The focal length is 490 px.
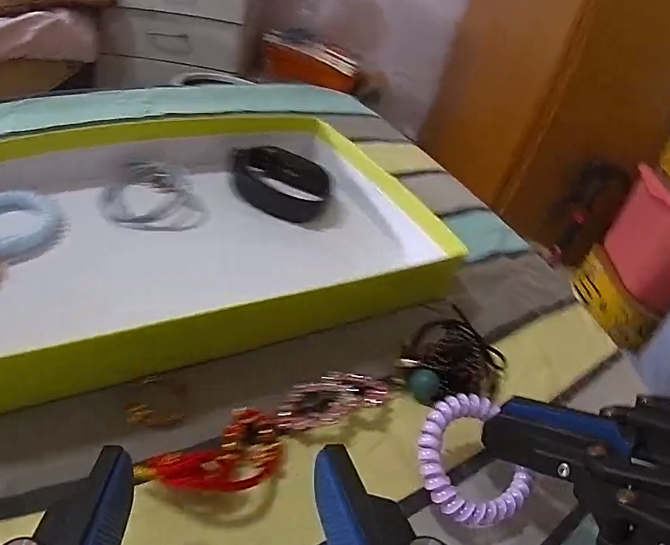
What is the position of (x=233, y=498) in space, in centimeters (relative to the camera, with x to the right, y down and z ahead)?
(-3.2, 7.6, 14.8)

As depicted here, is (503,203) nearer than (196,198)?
No

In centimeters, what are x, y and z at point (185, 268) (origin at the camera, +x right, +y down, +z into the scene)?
(-7.0, -0.3, 22.1)

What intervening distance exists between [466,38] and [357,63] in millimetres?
363

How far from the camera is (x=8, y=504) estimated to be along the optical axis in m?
0.12

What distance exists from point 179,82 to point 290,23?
1.862ft

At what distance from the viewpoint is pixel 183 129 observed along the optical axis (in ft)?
0.91

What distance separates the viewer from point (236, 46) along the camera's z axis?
3.669 feet

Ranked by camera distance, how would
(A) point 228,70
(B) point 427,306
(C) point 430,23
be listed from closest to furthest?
(B) point 427,306
(A) point 228,70
(C) point 430,23

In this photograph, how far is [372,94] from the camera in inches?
62.17

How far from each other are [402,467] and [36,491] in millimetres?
136

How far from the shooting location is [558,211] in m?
0.98

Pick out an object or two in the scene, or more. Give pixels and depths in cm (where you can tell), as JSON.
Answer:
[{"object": "red knotted bracelet", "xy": [233, 451]}, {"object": "yellow-green tray", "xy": [155, 356], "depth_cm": 16.4}, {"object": "blue spiral tie", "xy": [13, 220]}, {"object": "black band", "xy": [284, 186]}]

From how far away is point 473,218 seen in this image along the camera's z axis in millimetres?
362

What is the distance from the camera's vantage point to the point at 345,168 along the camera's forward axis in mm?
322

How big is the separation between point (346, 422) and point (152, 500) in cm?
8.3

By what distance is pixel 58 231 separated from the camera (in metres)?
0.21

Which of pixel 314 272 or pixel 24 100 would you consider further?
pixel 24 100
